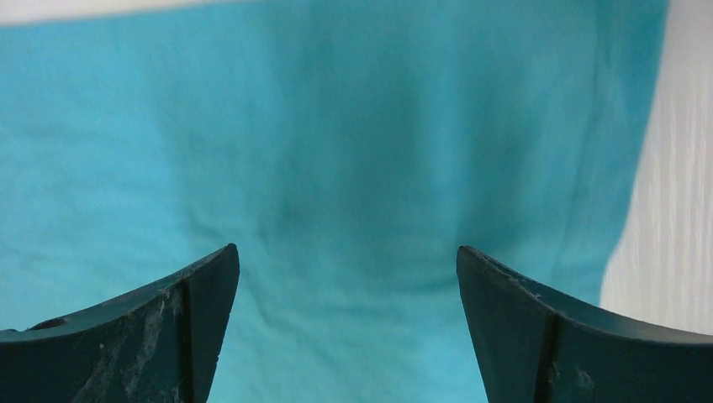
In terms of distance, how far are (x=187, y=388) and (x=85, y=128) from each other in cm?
14.4

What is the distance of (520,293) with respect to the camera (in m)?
0.096

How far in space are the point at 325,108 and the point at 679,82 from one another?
124mm

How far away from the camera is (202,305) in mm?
112

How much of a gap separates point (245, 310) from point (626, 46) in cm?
19.3

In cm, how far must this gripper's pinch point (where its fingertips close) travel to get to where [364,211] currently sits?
2.0

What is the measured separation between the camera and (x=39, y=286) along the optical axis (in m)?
0.214

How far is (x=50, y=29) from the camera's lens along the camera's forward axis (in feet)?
0.547

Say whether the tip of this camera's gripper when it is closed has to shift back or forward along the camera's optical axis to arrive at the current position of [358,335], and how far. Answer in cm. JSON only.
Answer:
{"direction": "forward", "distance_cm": 2.5}

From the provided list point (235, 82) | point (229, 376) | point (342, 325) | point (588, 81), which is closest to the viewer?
point (588, 81)

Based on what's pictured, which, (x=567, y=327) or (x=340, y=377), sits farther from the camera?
(x=340, y=377)

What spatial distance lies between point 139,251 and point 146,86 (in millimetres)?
85

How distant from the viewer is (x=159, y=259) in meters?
0.189

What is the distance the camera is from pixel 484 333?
11.9 centimetres

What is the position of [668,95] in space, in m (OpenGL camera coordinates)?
(0.106, 0.037, -0.122)

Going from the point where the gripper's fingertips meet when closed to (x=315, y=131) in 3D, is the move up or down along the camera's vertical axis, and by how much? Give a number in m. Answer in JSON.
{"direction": "up", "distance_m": 0.051}

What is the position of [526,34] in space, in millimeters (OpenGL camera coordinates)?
(59, 59, -126)

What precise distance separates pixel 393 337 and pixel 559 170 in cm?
10.2

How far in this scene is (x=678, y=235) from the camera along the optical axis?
0.133 meters

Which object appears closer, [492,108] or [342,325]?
[492,108]

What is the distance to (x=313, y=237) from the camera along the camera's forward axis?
165 mm

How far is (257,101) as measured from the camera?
15.4 centimetres

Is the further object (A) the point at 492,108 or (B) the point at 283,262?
(B) the point at 283,262

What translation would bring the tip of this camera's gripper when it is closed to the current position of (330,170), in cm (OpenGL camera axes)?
(-0.7, 3.5, -0.6)

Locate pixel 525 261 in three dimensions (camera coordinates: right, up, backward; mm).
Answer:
(69, -24, -148)

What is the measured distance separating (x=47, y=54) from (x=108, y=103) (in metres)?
0.037

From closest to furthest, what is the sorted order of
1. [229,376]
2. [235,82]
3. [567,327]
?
[567,327] → [235,82] → [229,376]
